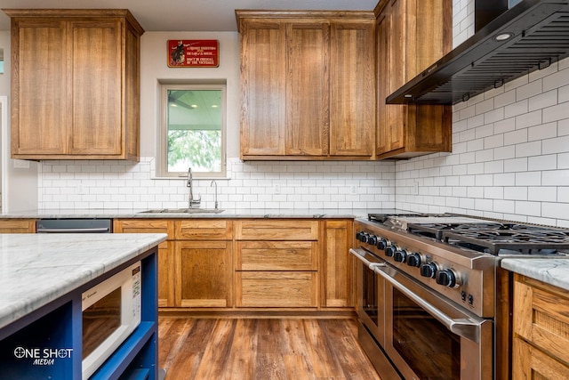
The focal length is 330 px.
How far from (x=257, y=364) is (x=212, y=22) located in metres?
2.93

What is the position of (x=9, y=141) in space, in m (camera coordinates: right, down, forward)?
(-2.74, -0.48, 3.26)

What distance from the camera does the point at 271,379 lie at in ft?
6.16

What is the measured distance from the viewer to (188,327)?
8.49ft

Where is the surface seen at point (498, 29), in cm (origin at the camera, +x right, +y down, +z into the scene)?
(76, -57, 116)

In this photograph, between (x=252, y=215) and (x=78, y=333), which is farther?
(x=252, y=215)

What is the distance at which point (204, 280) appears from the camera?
274cm

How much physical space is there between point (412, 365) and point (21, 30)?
3952mm

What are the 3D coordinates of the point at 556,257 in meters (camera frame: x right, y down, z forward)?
(0.86, 0.21, 1.03)

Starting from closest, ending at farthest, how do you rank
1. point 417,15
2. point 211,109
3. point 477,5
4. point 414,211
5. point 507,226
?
point 507,226
point 477,5
point 417,15
point 414,211
point 211,109

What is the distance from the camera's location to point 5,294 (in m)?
0.73

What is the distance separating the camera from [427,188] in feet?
8.79

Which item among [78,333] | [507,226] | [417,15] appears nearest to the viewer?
[78,333]

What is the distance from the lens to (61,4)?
2.85 m

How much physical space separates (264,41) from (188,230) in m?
1.79

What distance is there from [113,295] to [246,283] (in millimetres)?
1547

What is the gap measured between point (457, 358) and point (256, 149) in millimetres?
2192

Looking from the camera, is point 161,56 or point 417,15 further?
point 161,56

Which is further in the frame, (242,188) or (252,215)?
(242,188)

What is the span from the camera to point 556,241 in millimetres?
1141

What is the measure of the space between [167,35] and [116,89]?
0.81 m

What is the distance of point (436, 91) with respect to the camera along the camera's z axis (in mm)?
1995

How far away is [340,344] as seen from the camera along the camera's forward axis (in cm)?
230
